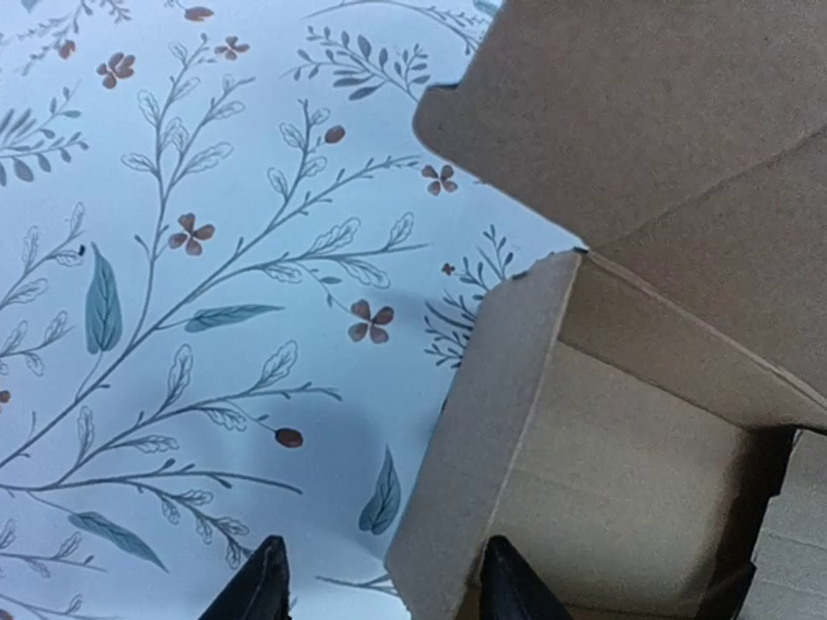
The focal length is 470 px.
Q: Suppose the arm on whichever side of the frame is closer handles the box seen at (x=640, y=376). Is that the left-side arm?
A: no
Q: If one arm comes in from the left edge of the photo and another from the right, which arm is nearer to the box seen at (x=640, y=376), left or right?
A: right
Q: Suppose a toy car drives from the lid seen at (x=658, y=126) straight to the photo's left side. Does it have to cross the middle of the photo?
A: yes
